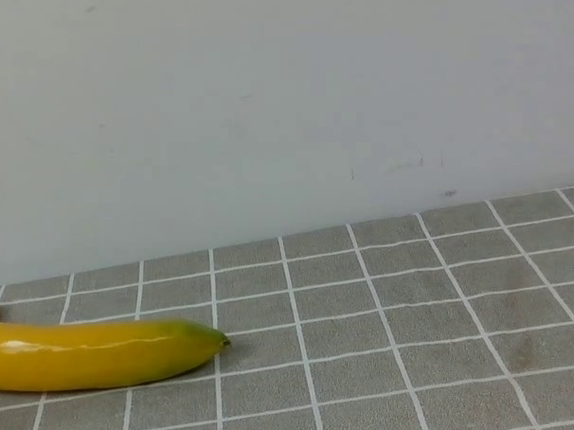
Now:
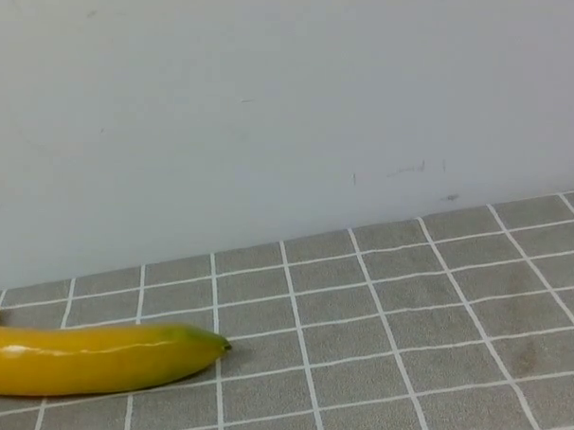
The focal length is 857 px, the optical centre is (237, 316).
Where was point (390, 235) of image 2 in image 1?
[388, 231]
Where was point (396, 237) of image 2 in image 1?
[394, 233]
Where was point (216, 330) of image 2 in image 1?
[215, 325]
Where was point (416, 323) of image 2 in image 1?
[414, 318]
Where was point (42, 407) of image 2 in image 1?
[41, 403]
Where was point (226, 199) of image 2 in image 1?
[225, 195]
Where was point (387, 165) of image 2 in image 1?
[386, 161]
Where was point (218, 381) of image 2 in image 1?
[217, 376]
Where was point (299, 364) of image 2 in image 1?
[298, 359]
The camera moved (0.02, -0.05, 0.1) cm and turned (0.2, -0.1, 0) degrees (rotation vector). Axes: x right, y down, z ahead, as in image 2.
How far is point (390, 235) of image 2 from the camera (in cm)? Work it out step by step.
In image 1: (388, 231)
Lens distortion: small
Without the rotation = (388, 231) rotated by (-0.2, 0.1, 0) degrees = (389, 234)
Shift in x = 389 - 390 = -1 px, too small to triangulate
Depth by eye ≈ 58.7 cm
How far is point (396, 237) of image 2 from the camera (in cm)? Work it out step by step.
In image 1: (394, 233)
Lens distortion: small
Without the rotation = (394, 233) rotated by (-0.2, 0.1, 0) degrees = (395, 236)
Shift in x = 395 - 396 = -1 px, too small to triangulate
Depth by eye ≈ 58.3 cm
